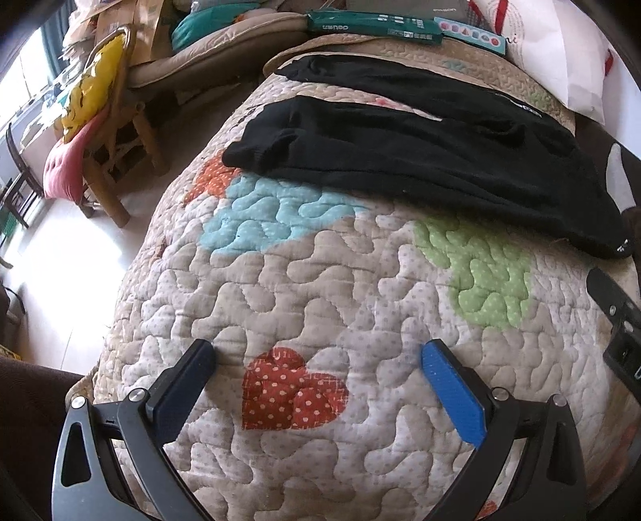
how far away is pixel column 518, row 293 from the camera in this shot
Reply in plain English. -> About 11.5 centimetres from the camera.
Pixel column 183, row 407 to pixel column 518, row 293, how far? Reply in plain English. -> They're about 18.4 centimetres apart.
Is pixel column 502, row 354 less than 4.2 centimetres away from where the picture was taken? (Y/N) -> N
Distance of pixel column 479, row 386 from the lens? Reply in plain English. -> Looks like 6.6 centimetres.
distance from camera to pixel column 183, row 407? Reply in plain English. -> Around 7.2 centimetres.
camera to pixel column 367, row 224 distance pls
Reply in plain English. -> The depth is 14.1 centimetres.
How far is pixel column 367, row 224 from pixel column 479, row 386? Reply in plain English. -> About 10.5 centimetres apart.
